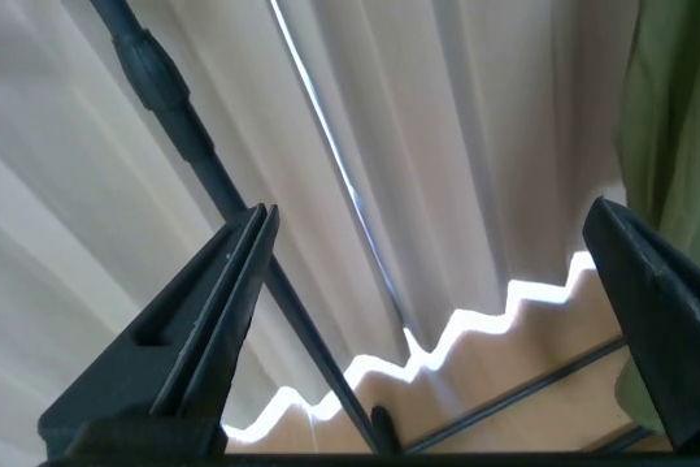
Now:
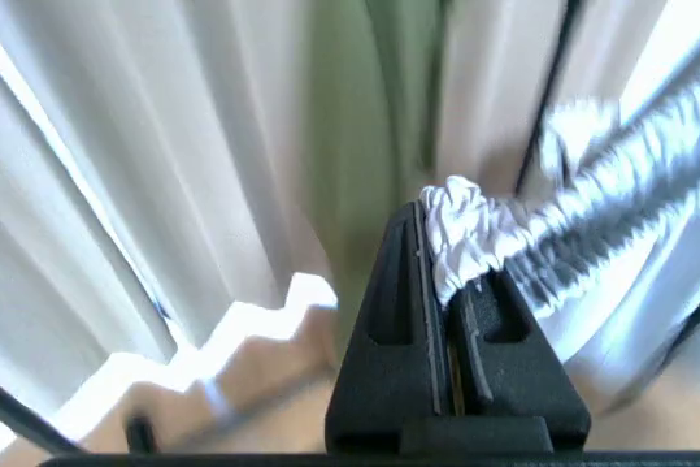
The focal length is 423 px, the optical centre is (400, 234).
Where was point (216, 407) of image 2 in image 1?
[447, 404]
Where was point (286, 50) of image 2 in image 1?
[524, 28]
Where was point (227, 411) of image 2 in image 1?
[459, 409]
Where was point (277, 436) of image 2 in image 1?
[514, 438]
